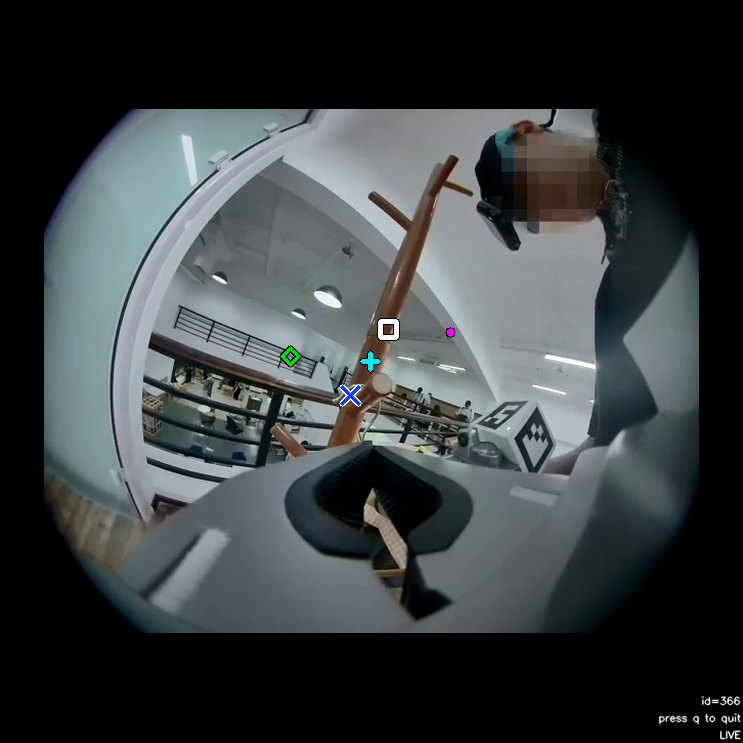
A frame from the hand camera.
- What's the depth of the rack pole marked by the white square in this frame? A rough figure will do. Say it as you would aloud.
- Eighteen centimetres.
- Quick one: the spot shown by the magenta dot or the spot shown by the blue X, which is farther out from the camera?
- The spot shown by the magenta dot.
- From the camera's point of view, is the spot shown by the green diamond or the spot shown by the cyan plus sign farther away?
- The spot shown by the green diamond.
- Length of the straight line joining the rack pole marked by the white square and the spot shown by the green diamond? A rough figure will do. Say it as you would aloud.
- Seven hundred thirty-three centimetres.
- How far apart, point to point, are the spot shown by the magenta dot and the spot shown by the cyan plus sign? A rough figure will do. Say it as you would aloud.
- Two hundred twenty-nine centimetres.
